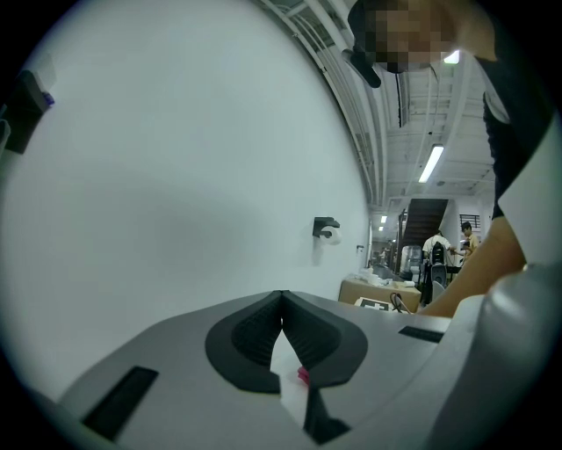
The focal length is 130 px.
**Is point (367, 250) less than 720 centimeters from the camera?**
Yes

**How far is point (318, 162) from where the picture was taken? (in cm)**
71.7 centimeters

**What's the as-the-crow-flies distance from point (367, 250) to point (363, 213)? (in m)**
2.108 meters

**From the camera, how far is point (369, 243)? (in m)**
4.361 meters

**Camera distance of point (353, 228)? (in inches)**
64.1 inches

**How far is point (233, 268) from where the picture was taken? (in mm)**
330 millimeters

